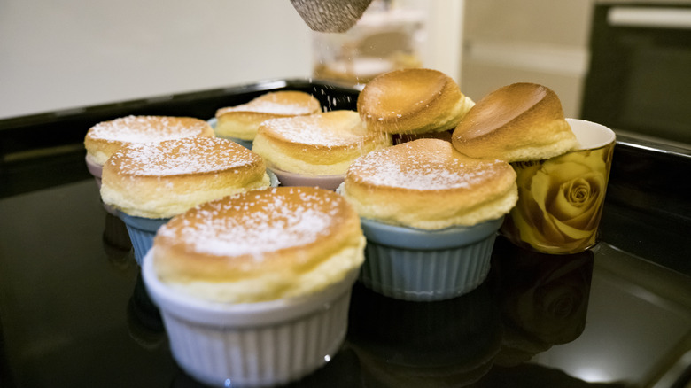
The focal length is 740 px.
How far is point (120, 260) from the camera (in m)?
0.489
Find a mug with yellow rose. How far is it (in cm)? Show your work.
Position in the image: (562, 195)
Opposite edges: (531, 246), (603, 126)
Size in pixels = sqrt((603 - 531)**2 + (246 - 126)**2) = 140 px
Actual size ~ 8.8 cm
Depth = focal length * actual size / size in pixels = 740 * 8.8 / 140 = 46.5 cm
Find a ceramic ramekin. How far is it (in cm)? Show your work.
Position in the image: (427, 259)
Opposite edges: (363, 265), (491, 254)
Size in pixels = sqrt((491 - 363)**2 + (265 - 254)**2) = 128 px
Actual size ~ 7.4 cm
Depth = focal length * actual size / size in pixels = 740 * 7.4 / 128 = 42.8 cm
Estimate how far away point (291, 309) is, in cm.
34.6
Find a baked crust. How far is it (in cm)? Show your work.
Position in the image: (261, 245)
Opposite edges: (153, 258), (361, 233)
Size in pixels = sqrt((361 - 153)**2 + (258 - 233)**2) = 209 px
Actual size ~ 10.2 cm
Depth = focal length * actual size / size in pixels = 740 * 10.2 / 209 = 36.1 cm
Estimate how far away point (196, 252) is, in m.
0.351
